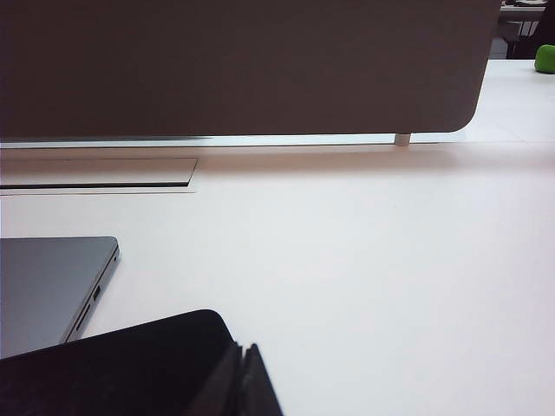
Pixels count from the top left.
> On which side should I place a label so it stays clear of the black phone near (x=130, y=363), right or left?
Right
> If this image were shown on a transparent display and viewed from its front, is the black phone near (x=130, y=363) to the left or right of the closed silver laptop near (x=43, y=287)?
Right
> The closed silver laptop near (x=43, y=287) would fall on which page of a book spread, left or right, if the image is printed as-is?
Left
